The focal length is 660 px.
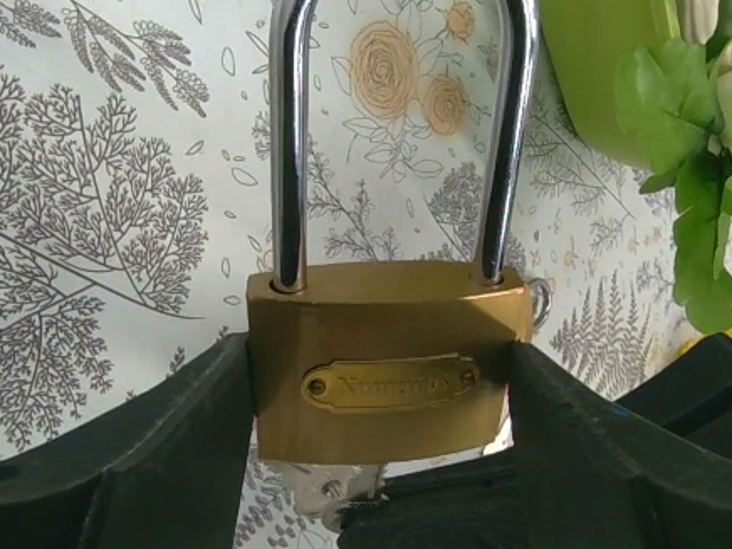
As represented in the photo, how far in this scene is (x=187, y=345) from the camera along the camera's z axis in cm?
22.5

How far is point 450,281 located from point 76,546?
0.091 metres

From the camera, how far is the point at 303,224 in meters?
0.130

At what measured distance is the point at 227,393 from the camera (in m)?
0.125

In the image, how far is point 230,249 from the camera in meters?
0.232

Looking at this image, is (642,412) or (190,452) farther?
(642,412)

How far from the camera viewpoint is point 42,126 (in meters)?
0.185

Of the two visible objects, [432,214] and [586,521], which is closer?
[586,521]

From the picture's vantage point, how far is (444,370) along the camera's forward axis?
139 millimetres

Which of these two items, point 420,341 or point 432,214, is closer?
point 420,341

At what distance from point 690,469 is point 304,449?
0.088 metres

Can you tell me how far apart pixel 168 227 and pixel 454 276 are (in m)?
0.112

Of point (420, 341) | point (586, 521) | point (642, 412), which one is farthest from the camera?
point (642, 412)

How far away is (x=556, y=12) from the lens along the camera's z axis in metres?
0.319

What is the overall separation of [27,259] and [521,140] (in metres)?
0.140

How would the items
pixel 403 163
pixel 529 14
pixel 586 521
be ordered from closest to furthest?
pixel 586 521 < pixel 529 14 < pixel 403 163

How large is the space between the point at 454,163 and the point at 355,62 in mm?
75

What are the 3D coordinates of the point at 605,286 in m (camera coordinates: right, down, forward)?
(0.161, 0.008, 0.437)

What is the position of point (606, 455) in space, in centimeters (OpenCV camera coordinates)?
(3.1, 2.3, 8.4)

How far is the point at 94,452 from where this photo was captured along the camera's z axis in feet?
0.275

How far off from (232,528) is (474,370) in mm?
59

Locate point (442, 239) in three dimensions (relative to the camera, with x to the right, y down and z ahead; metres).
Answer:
(0.036, -0.017, 0.312)

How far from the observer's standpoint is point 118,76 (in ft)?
0.647
